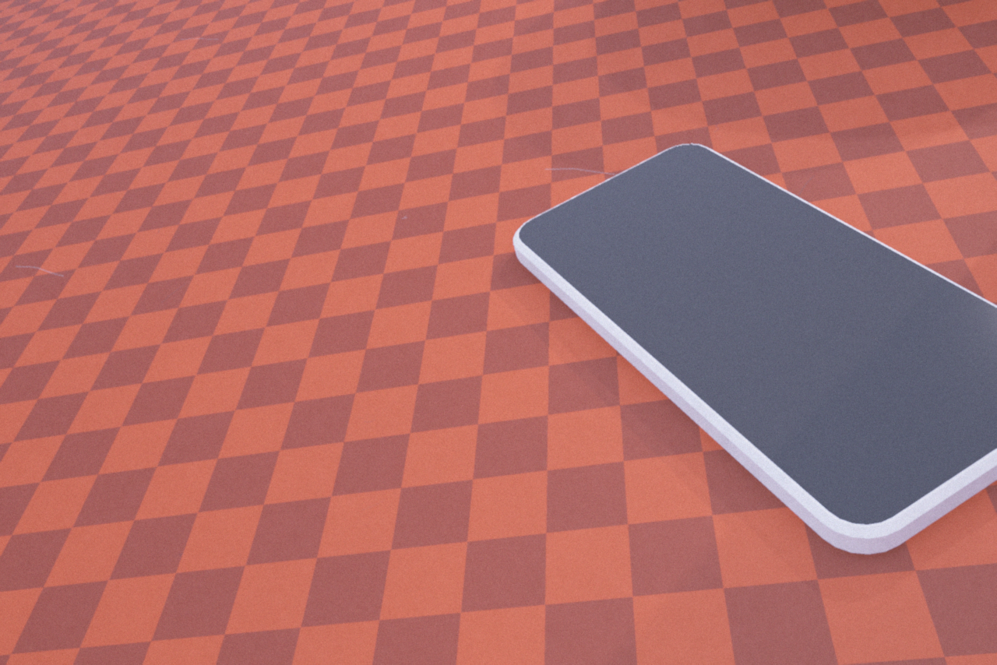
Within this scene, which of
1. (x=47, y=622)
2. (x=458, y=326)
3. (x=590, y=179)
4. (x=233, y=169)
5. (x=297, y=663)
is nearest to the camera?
(x=297, y=663)

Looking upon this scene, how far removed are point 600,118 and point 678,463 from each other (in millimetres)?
165

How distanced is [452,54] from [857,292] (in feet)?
0.794

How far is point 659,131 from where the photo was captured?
0.321 metres

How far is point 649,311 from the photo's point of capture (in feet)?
0.783

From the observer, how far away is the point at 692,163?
0.937 ft

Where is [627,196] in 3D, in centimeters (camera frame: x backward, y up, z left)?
(-28.0, 4.1, -3.9)

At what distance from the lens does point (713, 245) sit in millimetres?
253

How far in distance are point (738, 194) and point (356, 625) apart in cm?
15.8

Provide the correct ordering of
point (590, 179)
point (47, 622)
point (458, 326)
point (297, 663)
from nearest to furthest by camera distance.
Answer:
point (297, 663) → point (47, 622) → point (458, 326) → point (590, 179)

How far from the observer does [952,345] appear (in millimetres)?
206

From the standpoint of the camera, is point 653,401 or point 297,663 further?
point 653,401

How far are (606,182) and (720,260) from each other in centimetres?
5.6

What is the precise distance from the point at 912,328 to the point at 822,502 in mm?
54

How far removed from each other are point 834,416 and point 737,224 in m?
0.075

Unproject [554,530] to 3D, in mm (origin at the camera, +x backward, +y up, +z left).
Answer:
(-205, -43, -12)

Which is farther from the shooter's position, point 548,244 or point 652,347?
point 548,244

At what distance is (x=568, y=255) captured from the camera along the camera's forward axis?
10.45 inches

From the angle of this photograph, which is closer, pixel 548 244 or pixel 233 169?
pixel 548 244

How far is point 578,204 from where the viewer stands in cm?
28.4

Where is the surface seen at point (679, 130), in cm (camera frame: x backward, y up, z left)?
(-31.8, 6.9, -6.1)

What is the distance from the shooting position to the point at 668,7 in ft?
1.294

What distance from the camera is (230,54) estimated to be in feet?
1.570
